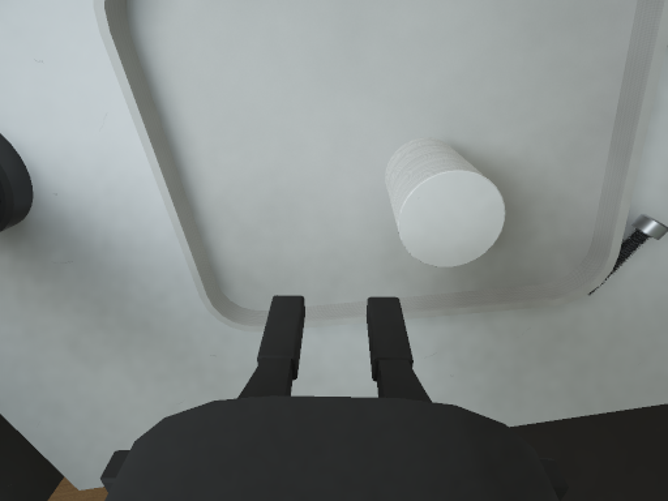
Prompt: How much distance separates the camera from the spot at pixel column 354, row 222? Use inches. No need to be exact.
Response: That's 10 inches.

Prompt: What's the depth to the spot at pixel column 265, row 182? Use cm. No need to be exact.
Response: The depth is 25 centimetres.

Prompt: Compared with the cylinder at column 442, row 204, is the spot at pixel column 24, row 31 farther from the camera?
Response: Yes

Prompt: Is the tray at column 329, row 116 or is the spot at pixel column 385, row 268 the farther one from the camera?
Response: The spot at pixel column 385, row 268 is further away.

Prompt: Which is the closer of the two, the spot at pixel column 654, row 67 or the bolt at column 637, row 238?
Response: Pretty sure it's the spot at pixel column 654, row 67.

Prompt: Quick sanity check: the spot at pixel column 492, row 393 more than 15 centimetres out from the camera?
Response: Yes

